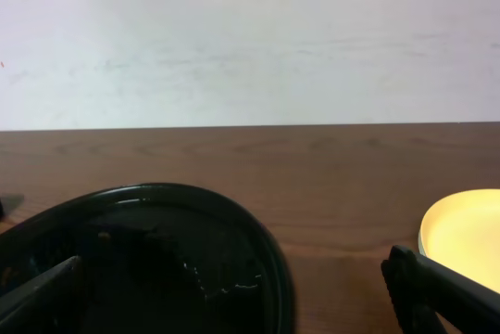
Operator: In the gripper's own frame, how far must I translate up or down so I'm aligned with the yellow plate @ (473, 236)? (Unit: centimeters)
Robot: Shift 12.4 centimeters down.
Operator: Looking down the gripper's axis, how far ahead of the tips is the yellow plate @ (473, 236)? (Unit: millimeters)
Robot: About 182 millimeters along the axis.
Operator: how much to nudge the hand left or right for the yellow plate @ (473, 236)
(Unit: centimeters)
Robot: 25.4 centimeters right.
